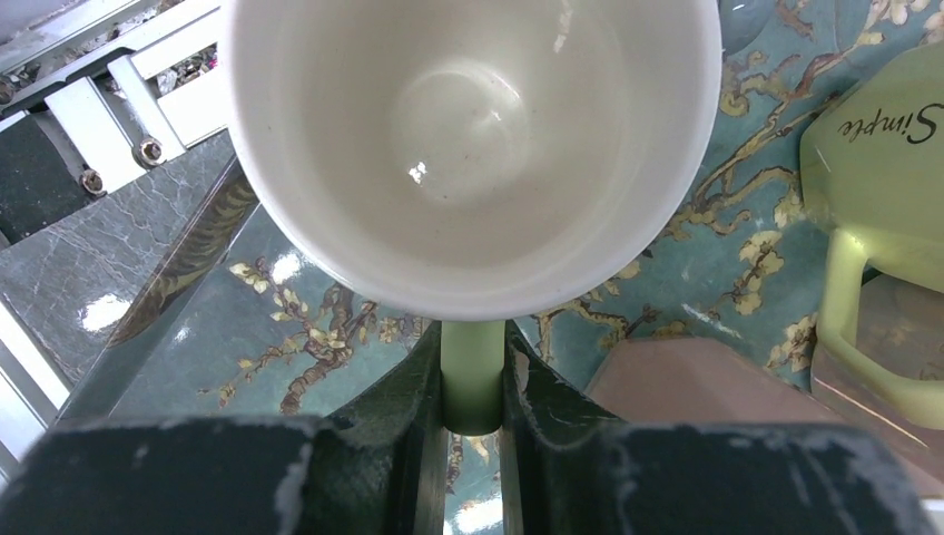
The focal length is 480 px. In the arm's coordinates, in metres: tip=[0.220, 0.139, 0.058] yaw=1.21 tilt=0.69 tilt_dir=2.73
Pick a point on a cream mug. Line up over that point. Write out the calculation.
Cream mug: at (470, 136)
Going straight down, the gripper lands at: (473, 329)
Gap right in the image ≈ -0.001 m
Gap up in the image ≈ 0.057 m
Image right, in the arm's axes = (cos(yaw), sin(yaw)) = (cos(1.21), sin(1.21)) = (0.353, 0.936)
Image up, in the arm's axes = (-sin(yaw), cos(yaw)) = (-0.936, 0.353)
Move = gap right × image right + gap up × image up = -0.001 × (0.353, 0.936) + 0.057 × (-0.936, 0.353) = (-0.054, 0.019) m
Target = tip + move = (0.220, 0.139) + (-0.054, 0.019) = (0.166, 0.158) m
Length of the move = √((-0.054)² + 0.019²) = 0.057 m
Already lined up (within 0.02 m)? 0.057 ≥ 0.02, so no
